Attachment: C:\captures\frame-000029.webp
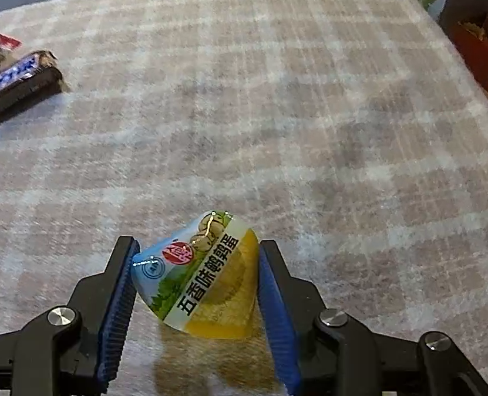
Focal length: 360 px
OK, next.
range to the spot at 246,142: 190 mm.
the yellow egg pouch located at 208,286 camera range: 109 mm.
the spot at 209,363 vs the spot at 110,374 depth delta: 58 mm.
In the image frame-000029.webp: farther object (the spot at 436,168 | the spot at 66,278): The spot at 436,168.
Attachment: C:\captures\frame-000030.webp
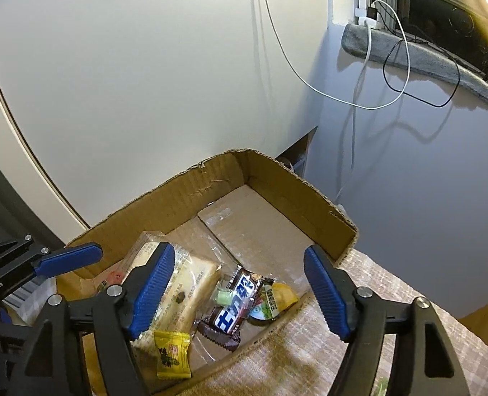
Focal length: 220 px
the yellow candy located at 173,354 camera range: 126 mm.
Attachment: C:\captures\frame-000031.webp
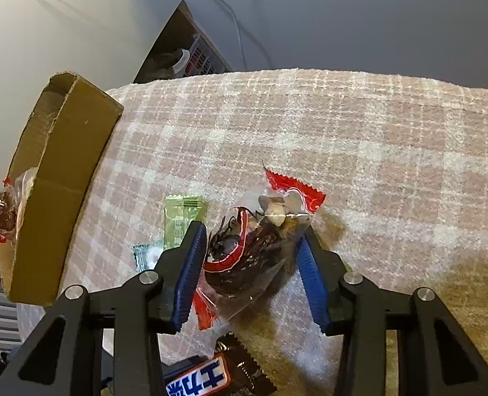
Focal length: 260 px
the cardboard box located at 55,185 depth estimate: 190 mm.
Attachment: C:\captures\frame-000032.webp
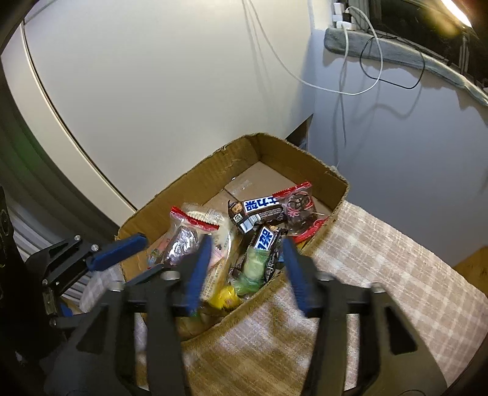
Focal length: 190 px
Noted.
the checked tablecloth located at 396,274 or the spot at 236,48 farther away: The spot at 236,48.
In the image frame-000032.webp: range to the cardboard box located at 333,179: 200 mm.
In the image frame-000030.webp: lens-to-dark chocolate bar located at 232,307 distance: 172 mm.
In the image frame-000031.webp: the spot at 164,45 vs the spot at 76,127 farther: The spot at 164,45.
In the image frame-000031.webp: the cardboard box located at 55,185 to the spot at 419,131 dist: 281 mm.
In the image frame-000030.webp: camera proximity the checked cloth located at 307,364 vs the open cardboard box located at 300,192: The checked cloth.
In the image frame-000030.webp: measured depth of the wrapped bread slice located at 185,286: 173 mm.
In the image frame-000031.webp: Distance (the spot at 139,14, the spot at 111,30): 89 mm.
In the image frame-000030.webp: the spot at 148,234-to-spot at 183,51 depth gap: 29 mm.
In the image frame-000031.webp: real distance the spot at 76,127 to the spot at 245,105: 159 mm.
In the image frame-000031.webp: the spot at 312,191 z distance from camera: 110 mm.
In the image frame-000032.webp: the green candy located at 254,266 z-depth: 186 mm.
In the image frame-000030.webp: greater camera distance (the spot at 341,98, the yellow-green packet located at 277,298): The spot at 341,98.
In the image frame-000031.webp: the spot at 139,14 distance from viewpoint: 430 mm.
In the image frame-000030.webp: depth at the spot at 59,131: 162 mm.
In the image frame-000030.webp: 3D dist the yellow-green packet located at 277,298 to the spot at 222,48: 311 mm.
